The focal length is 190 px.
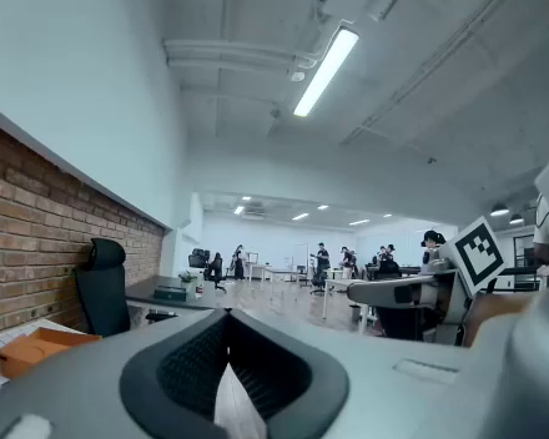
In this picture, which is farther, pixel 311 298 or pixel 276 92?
pixel 311 298

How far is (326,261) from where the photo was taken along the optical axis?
571.6 cm

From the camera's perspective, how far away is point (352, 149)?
12.485 ft

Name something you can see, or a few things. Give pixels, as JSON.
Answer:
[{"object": "box", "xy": [41, 351]}]

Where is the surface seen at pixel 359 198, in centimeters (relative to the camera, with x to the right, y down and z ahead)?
(166.9, -39.1, 366.6)

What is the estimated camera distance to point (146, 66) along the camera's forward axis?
0.882 m

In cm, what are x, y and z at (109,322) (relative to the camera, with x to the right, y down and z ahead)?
(-87.1, 59.0, 70.0)

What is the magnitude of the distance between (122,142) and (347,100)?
2.834 m

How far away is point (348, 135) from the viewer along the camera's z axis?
334.3cm

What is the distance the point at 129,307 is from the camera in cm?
124.1

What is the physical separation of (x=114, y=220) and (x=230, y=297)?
3854 mm

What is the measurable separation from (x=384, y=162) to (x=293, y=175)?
2.334m

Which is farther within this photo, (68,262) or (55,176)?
(68,262)

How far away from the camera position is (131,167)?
0.977m

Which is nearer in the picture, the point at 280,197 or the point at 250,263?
the point at 280,197

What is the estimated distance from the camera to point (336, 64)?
4.963ft

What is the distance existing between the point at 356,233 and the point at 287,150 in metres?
4.188

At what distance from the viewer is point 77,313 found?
60.4cm
